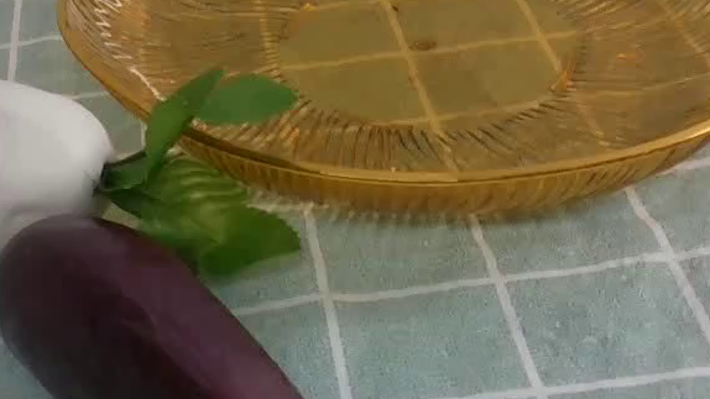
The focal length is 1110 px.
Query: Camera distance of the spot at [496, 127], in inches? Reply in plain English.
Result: Measured from the camera, the spot at [496, 127] is 14.3 inches away.
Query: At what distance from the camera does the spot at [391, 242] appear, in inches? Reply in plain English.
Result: From where the picture was taken, the spot at [391, 242] is about 12.8 inches away.
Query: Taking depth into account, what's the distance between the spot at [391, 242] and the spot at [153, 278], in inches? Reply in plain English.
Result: In the real scene, the spot at [391, 242] and the spot at [153, 278] are separated by 3.5 inches, point to point.
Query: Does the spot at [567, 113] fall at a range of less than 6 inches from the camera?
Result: no
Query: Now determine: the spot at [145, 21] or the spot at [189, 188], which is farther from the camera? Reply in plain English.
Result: In terms of distance to the camera, between the spot at [145, 21] and the spot at [189, 188] the larger belongs to the spot at [145, 21].
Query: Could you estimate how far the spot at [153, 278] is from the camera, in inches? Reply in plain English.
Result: The scene depth at the spot at [153, 278] is 10.0 inches.
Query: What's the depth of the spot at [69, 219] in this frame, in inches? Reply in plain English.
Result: Seen from the camera, the spot at [69, 219] lies at a depth of 11.0 inches.
